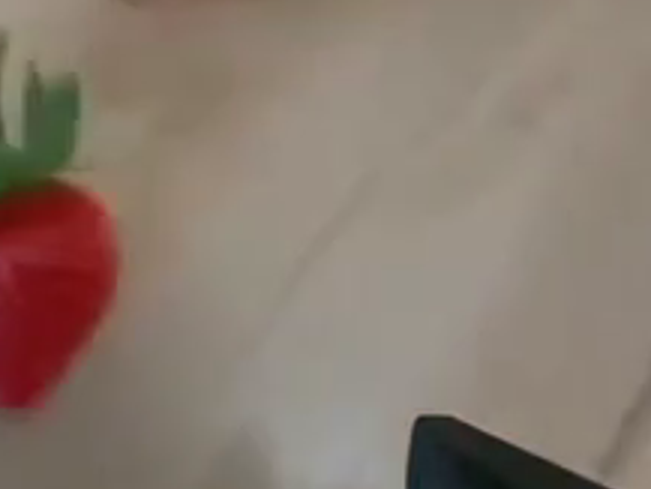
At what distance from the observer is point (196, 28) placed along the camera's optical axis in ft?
0.558

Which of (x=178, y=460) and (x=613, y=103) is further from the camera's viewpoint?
(x=613, y=103)

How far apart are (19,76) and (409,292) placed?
7.5 centimetres

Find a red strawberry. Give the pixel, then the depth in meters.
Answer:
(19, 277), 0.131 meters

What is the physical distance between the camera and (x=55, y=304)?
135mm

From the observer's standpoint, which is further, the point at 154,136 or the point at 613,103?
the point at 613,103

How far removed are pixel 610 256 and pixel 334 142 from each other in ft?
0.164

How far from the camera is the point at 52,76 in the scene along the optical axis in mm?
162

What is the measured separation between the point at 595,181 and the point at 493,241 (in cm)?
2.1

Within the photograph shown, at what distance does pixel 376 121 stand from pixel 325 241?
0.077 feet

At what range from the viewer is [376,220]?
0.170 metres

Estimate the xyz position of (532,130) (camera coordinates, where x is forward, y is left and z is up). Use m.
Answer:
(0.180, -0.034, 0.019)

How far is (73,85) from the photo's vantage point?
0.527 feet

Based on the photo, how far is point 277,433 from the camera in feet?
0.516

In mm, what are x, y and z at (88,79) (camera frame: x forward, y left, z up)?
(163, 41, 28)

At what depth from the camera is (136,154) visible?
162mm

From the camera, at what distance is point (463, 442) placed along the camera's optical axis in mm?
102
